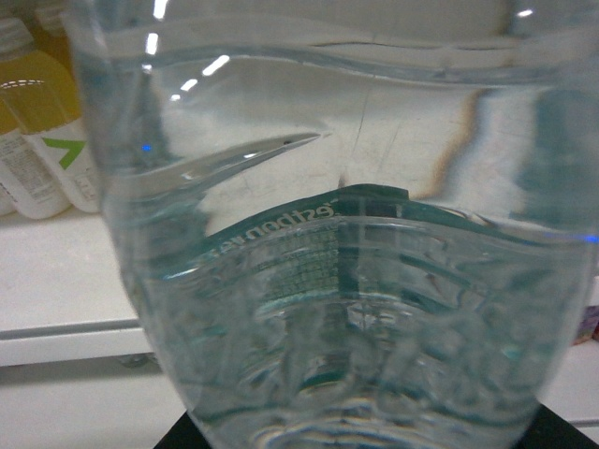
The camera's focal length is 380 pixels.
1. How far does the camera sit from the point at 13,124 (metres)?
Close to 0.346 metres.
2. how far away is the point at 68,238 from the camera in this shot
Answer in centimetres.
39.7 centimetres from the camera.
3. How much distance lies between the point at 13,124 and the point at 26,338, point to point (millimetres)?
Roughly 197 millimetres in a straight line.
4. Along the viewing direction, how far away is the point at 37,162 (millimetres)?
373 millimetres or so.
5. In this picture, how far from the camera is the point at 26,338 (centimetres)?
The depth is 30.9 centimetres.
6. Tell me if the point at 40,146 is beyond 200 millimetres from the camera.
Yes.
